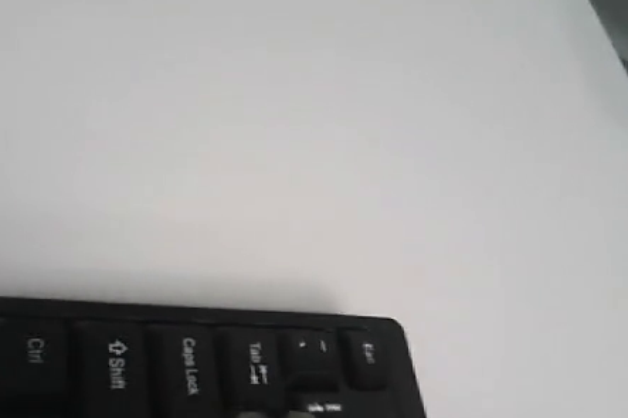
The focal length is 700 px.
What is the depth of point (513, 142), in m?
0.340
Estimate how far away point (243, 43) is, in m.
0.273
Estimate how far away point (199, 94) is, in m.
0.249
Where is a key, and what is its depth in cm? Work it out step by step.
Pixel: (111, 347)
Endpoints: (81, 401), (147, 396)
Span in pixels = √((147 − 81)² + (401 − 396)²) = 66 px
Real span ≈ 1.6 cm
Depth = focal length × real span ÷ span in pixels = 700 × 1.6 ÷ 66 = 17.0 cm
